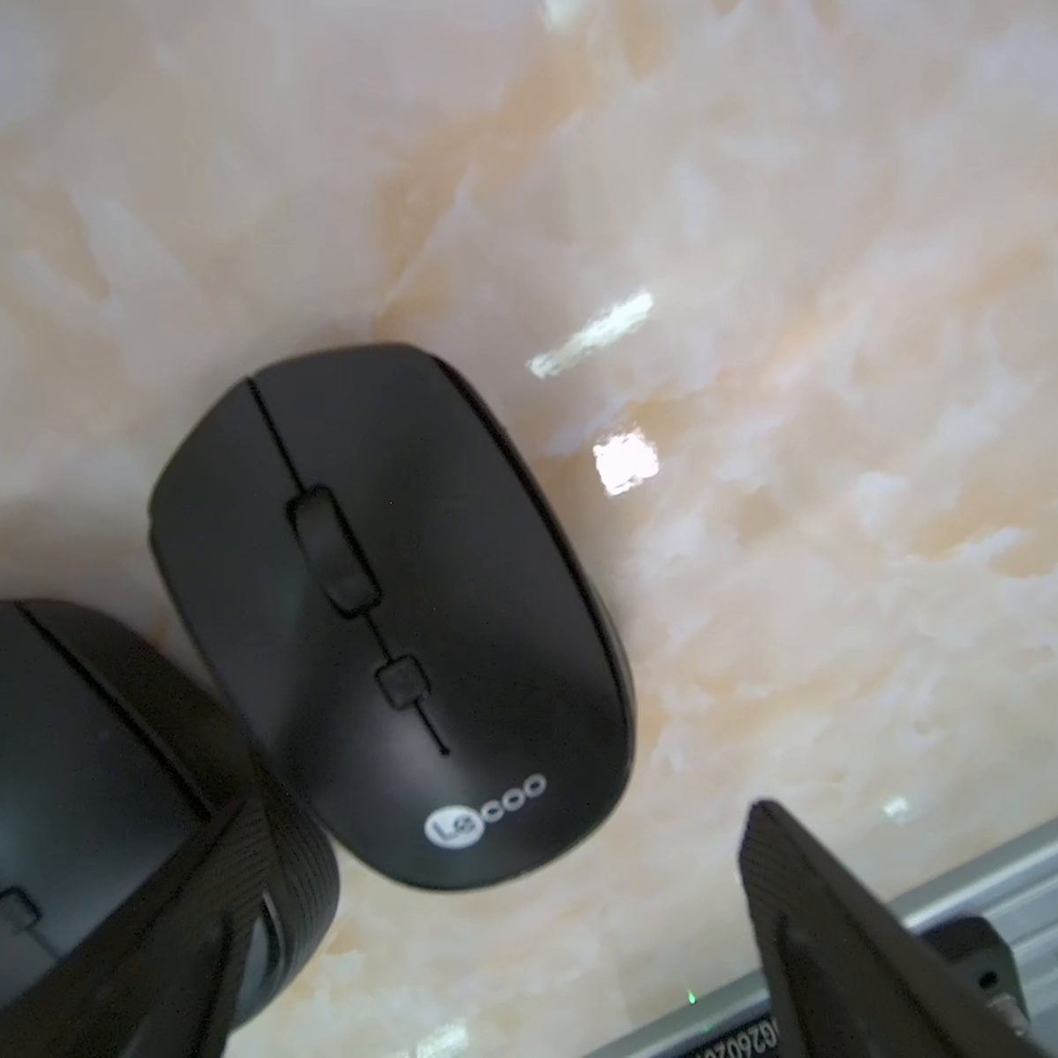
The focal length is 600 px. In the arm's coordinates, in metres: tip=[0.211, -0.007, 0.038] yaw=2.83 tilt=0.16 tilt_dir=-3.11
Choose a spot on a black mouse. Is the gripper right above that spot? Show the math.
Black mouse: pixel (384, 594)
Going straight down, the gripper lands at: (510, 847)
Gap right in the image ≈ -0.017 m
Gap up in the image ≈ 0.042 m
Image right, in the arm's axes = (cos(yaw), sin(yaw)) = (cos(2.83), sin(2.83)) = (-0.952, 0.307)
Image up, in the arm's axes = (-sin(yaw), cos(yaw)) = (-0.307, -0.952)
Move = gap right * image right + gap up * image up = -0.017 * (-0.952, 0.307) + 0.042 * (-0.307, -0.952) = (0.003, -0.045) m
Target = tip + move = (0.211, -0.007) + (0.003, -0.045) = (0.214, -0.052) m
Distance to move = sqrt(0.003^2 + (-0.045)^2) = 0.045 m
Lined up (within 0.02 m)? 0.045 >= 0.02, so no
